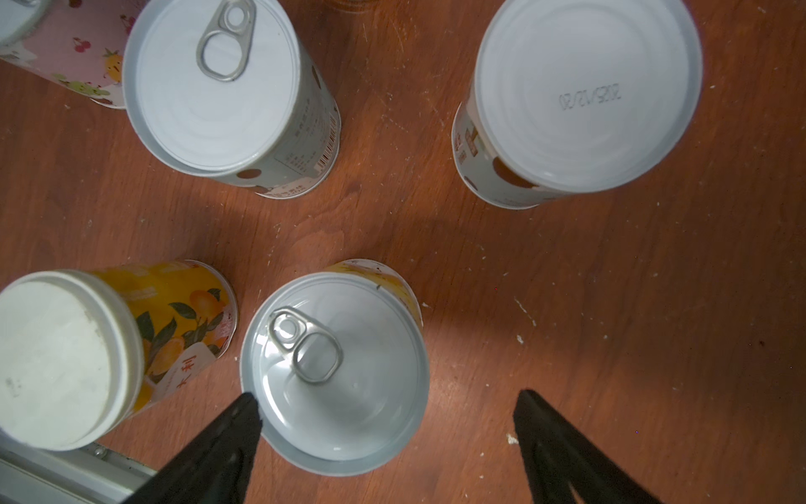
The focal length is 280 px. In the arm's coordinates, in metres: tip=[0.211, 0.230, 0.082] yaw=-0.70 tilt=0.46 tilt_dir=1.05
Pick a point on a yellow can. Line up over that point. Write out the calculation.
Yellow can: pixel (336, 370)
Spot straight below the gripper: (386, 385)
Error right in the picture ≈ -0.020 m
Error up in the picture ≈ 0.004 m
Picture right, in the arm's axes = (cos(yaw), sin(yaw)) = (cos(-0.70), sin(-0.70)) = (0.765, -0.644)
Picture up, in the arm's axes = (-sin(yaw), cos(yaw)) = (0.644, 0.765)
Move = error right · picture right + error up · picture up = -0.020 · (0.765, -0.644) + 0.004 · (0.644, 0.765) = (-0.013, 0.016) m
Goal = tip + move = (0.211, 0.230) + (-0.013, 0.016) = (0.198, 0.246) m
Distance to move = √((-0.013)² + 0.016²) = 0.021 m
Lined up already (within 0.02 m)? 0.021 ≥ 0.02, so no
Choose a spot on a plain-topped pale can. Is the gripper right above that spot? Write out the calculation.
Plain-topped pale can: pixel (584, 95)
Spot straight below the gripper: (386, 385)
Error right in the picture ≈ 0.072 m
Error up in the picture ≈ 0.100 m
Picture right, in the arm's axes = (cos(yaw), sin(yaw)) = (cos(-0.70), sin(-0.70)) = (0.765, -0.644)
Picture up, in the arm's axes = (-sin(yaw), cos(yaw)) = (0.644, 0.765)
Move = error right · picture right + error up · picture up = 0.072 · (0.765, -0.644) + 0.100 · (0.644, 0.765) = (0.119, 0.030) m
Goal = tip + move = (0.211, 0.230) + (0.119, 0.030) = (0.330, 0.260) m
Distance to move = √(0.119² + 0.030²) = 0.123 m
Lined up (within 0.02 m)? 0.123 ≥ 0.02, so no
